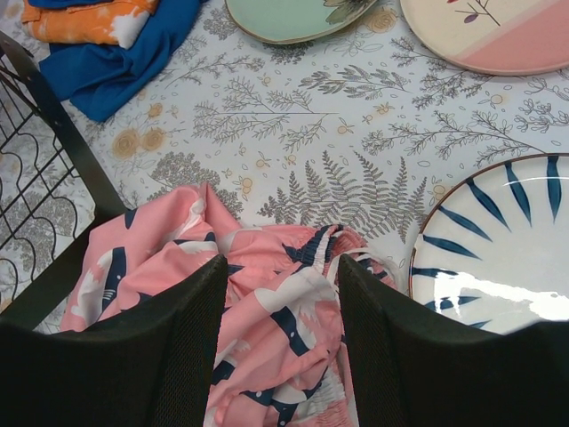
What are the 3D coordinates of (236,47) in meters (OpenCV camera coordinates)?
(-0.057, -0.198, 0.405)

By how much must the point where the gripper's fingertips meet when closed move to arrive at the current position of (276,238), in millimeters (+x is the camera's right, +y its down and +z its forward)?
(-6, -1, 143)

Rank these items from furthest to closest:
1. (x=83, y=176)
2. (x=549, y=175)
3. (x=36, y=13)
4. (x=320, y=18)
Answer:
(x=36, y=13), (x=320, y=18), (x=83, y=176), (x=549, y=175)

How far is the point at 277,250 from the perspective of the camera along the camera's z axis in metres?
0.288

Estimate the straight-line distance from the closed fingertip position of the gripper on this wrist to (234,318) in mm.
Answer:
100

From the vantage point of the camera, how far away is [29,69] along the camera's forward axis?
45.0 centimetres

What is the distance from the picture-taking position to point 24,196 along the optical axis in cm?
43.2

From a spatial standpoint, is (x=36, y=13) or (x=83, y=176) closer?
(x=83, y=176)

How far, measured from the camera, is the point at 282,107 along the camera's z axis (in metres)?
0.366

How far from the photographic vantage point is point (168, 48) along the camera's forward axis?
0.420 m

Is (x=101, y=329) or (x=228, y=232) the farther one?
(x=228, y=232)

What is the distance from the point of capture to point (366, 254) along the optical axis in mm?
279

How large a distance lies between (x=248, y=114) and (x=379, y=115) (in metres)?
0.138

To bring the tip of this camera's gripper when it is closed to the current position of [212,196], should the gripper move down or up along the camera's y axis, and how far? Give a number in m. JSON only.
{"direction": "up", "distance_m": 0.040}

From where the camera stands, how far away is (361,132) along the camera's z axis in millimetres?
331

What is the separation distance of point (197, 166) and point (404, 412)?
349 mm

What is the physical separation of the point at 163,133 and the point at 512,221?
36.4cm

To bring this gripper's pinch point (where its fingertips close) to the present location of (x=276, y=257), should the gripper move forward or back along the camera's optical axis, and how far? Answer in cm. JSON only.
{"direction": "forward", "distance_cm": 14.2}

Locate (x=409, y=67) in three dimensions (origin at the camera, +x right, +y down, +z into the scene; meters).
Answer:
(0.119, -0.143, 0.331)

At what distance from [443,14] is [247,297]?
311mm

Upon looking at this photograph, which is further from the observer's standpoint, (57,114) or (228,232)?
(57,114)

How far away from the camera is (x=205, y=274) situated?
4.60 inches

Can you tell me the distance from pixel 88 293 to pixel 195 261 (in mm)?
96

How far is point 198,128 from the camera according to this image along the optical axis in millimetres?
395

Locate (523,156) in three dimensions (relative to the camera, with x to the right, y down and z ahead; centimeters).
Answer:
(19.4, -5.0, 28.2)

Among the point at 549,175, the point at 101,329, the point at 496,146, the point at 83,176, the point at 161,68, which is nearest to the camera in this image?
the point at 101,329

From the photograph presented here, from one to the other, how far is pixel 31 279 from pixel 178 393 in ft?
1.343
